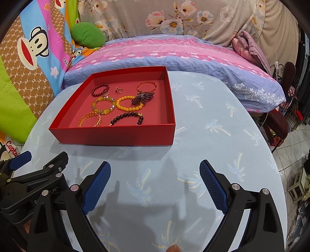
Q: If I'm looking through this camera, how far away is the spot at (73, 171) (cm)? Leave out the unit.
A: 16.8
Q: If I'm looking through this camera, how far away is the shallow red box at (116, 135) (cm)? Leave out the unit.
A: 17.6
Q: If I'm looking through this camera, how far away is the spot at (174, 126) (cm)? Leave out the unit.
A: 16.0
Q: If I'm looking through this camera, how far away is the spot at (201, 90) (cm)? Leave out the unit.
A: 30.8
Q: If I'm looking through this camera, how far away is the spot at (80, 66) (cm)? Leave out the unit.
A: 46.2
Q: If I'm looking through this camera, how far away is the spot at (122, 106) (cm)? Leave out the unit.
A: 27.2
